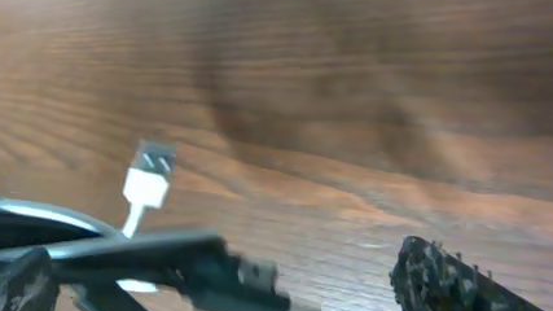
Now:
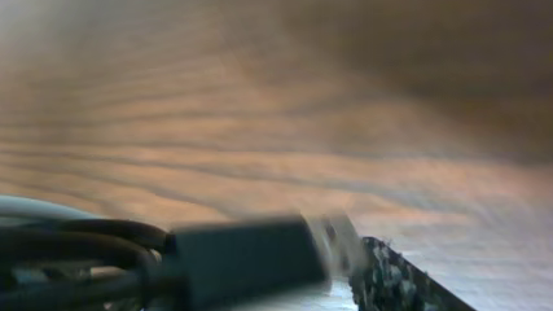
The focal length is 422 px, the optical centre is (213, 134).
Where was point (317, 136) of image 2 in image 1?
[321, 142]
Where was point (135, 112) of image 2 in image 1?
[175, 95]
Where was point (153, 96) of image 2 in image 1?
[193, 85]
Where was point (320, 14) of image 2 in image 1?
[343, 46]
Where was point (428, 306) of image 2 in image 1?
on the gripper
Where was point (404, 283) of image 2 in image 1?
on the gripper
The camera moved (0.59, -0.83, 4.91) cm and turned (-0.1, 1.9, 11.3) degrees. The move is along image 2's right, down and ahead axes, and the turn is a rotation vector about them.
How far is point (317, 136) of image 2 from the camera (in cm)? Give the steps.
In image 1: (321, 142)
Lens distortion: small
Corrected for the turn = (321, 142) rotated by (0.1, -1.9, -11.3) degrees = (306, 121)
Shift in y = 121 - 136 = -15 px
Pixels from centre = 121 - 134 = -13 px
Depth = (focal length * move down - pixels from centre * move ahead) / shift = (422 * (-0.83) - (-13) * 4.91) / (-15) = (-350.26 - (-63.83)) / (-15) = -286.43 / (-15) = 19.1 cm
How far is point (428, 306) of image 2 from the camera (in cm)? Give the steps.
In image 1: it moves with the camera, so can't triangulate
Estimated depth ≈ 6.9 cm
